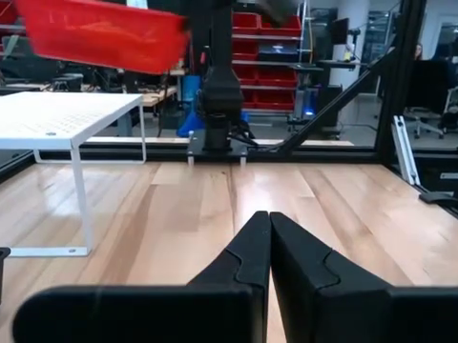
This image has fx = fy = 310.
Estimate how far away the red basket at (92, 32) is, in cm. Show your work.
Real size ≈ 15.2 cm
Opposite edges: (24, 21), (186, 47)
Size in the image = √((186 − 24)² + (47 − 21)²) = 164 px
Depth = focal length × real size ÷ size in the image = 310 × 15.2 ÷ 164 = 28.7 cm
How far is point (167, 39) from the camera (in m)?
0.300
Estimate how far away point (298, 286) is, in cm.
7.0
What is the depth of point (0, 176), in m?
0.519
